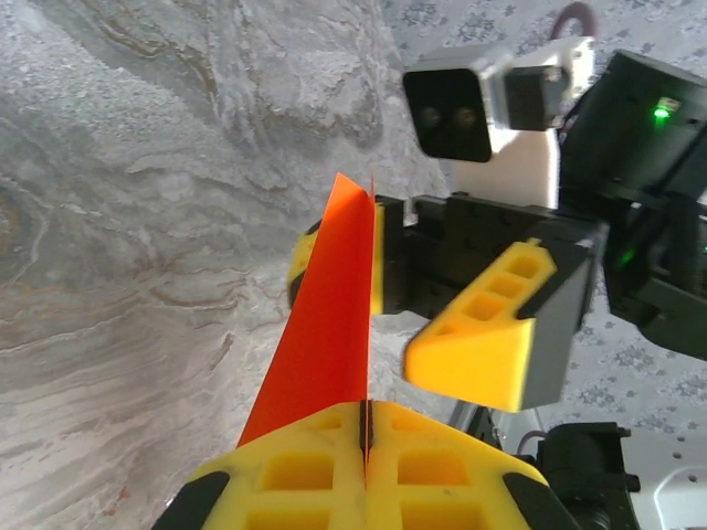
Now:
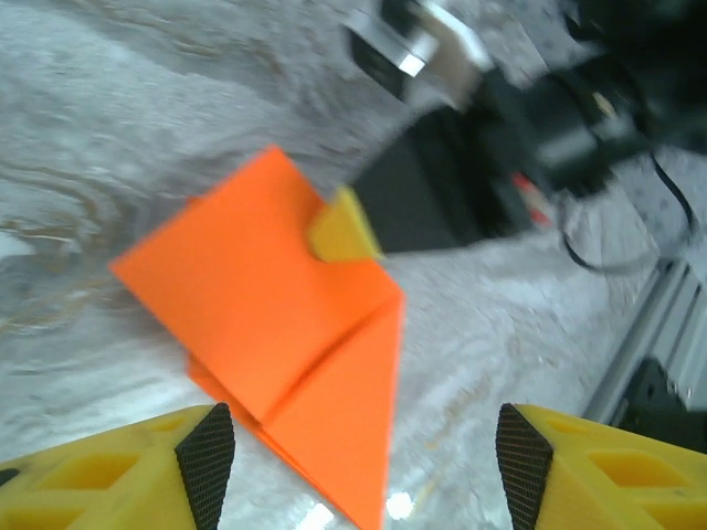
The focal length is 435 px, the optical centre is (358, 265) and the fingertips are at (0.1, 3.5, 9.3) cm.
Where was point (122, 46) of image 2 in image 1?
[36, 11]
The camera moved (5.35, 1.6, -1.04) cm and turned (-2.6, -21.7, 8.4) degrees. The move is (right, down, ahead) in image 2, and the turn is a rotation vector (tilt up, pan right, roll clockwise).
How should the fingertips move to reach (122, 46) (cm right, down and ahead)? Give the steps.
Same point in image 1: (36, 11)
Lens distortion: small
Corrected for the turn = (36, 11) rotated by (2.6, 21.7, -8.4) degrees = (211, 65)
Disparity in x = 211 - 122 = 89 px
Pixels from centre = 211 - 358 = -147 px
Depth = (focal length * move right - pixels from centre * move ahead) / disparity = (435 * 5.35 - (-147) * (-1.04)) / 89 = (2327.25 - 152.88) / 89 = 2174.37 / 89 = 24.4 cm
Right of the camera ~ -13.4 cm
Down from the camera ~ -12.4 cm
Offset = (right, down, depth) - fingertips = (-13.4, -12.4, 24.4) - (0.1, 3.5, 9.3) = (-13.5, -15.9, 15.1) cm
Would the fingertips close on that exact spot? no
